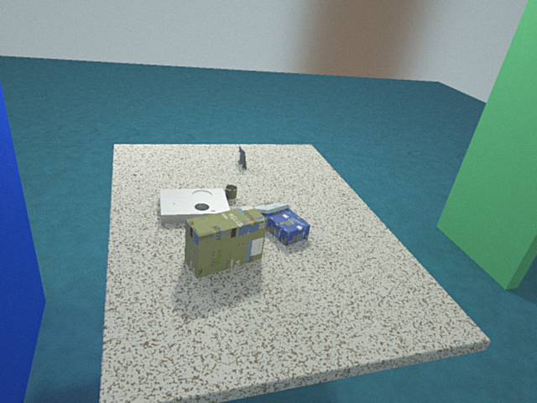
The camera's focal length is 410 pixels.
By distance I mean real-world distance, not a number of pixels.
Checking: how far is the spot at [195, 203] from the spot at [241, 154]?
13.1 in.
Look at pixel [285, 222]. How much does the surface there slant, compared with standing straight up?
90 deg.
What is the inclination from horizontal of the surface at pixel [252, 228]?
90 deg.
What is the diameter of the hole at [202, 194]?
2.1 in.
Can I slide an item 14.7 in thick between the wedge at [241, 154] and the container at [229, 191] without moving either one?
No.
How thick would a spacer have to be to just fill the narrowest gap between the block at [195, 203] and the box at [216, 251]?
3.9 in.
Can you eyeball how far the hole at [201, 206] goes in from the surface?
0.7 in.
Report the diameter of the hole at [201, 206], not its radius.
1.6 in.
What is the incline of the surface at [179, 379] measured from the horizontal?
0 deg.
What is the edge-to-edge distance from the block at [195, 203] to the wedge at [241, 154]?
7.7 in.
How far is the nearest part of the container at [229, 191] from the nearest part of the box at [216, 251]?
7.8 in.
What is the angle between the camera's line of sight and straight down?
60 deg.
